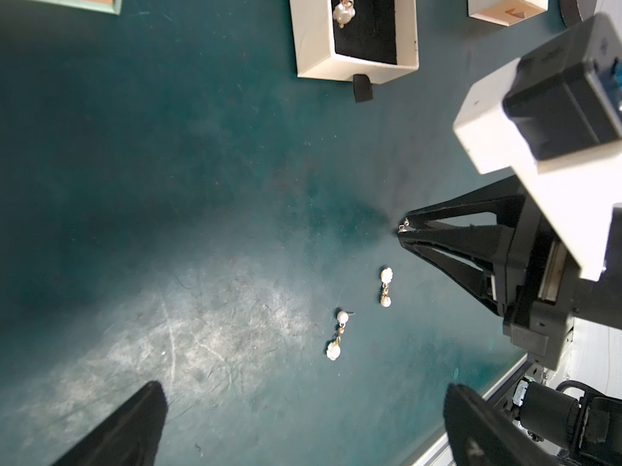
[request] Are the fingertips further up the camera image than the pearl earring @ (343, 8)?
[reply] no
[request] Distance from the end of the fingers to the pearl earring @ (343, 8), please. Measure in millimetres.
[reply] 176
